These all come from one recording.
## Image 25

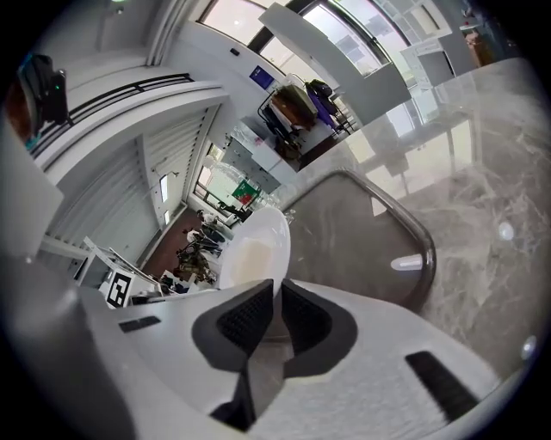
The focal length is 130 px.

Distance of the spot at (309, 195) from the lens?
26.7 cm

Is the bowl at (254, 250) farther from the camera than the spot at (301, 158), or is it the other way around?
the spot at (301, 158)

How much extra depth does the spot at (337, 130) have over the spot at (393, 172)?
202.7 cm

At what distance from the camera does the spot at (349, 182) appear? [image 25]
19.3 cm

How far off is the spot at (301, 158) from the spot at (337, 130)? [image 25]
97.3 cm

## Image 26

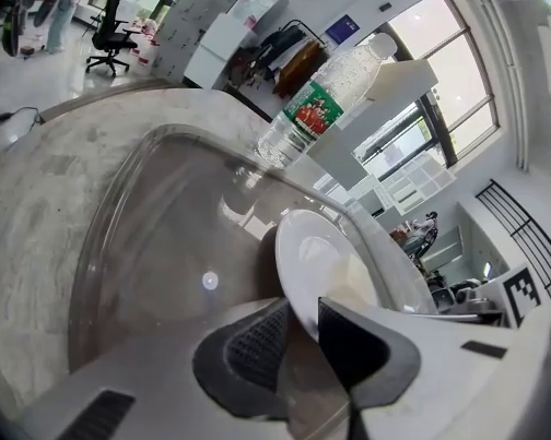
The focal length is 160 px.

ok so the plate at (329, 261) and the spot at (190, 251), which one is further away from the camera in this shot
the plate at (329, 261)

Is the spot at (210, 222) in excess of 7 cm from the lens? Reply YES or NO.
YES

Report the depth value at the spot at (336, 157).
150.1 cm

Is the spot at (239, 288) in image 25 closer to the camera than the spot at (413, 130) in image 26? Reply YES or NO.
YES

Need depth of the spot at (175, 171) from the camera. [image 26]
12.1 cm

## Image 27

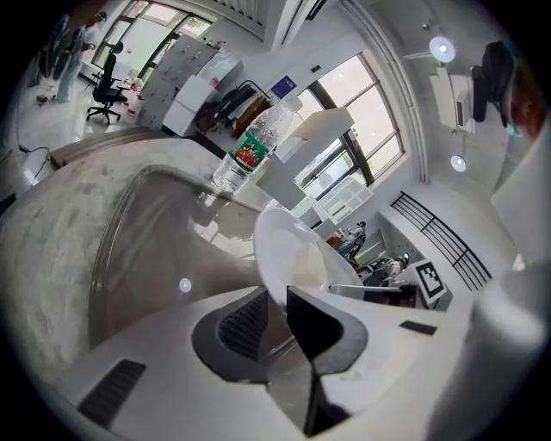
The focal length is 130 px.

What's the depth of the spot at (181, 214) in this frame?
13.8 cm

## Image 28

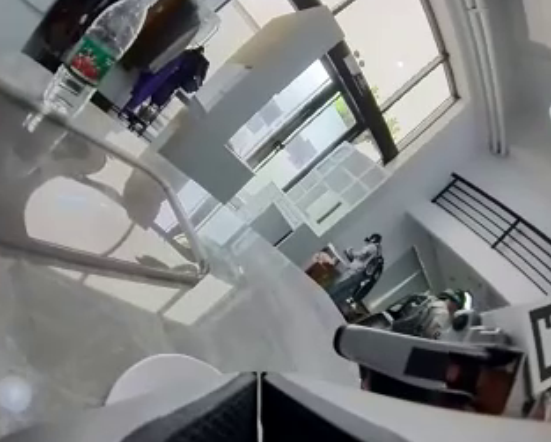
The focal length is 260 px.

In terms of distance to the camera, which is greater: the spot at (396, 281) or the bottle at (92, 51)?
the spot at (396, 281)

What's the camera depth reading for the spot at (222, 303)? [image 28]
34.4 cm

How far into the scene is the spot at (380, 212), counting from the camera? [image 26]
248.0 cm

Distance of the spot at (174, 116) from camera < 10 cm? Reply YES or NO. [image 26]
NO

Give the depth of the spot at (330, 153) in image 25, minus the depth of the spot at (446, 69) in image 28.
-370.9 cm

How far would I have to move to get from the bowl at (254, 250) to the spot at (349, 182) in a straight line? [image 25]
18.0 cm

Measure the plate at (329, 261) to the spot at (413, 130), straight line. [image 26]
397.5 cm

